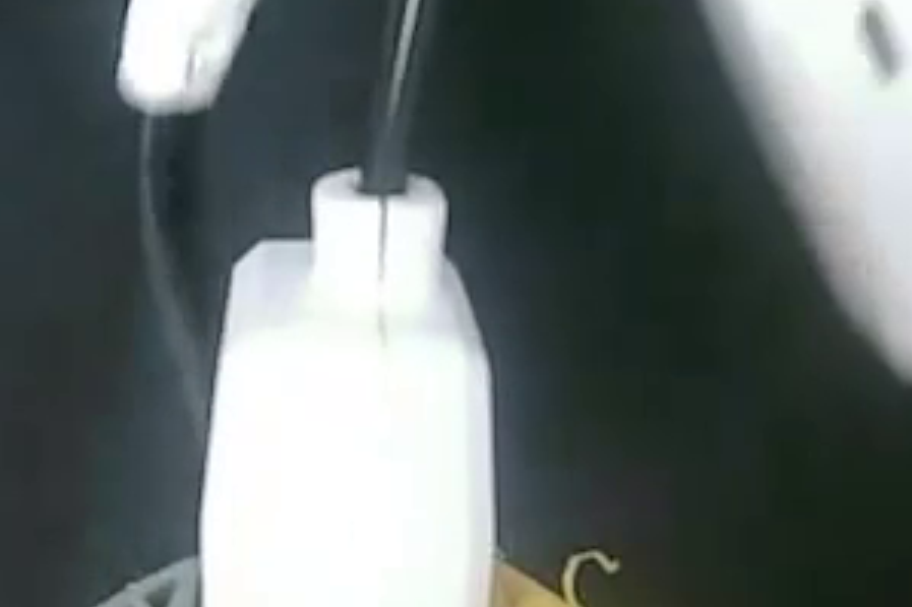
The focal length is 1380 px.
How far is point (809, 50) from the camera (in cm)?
11.0
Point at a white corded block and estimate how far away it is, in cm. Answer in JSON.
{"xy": [349, 489], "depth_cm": 11.1}
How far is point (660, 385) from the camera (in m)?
0.142
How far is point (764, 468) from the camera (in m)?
0.148
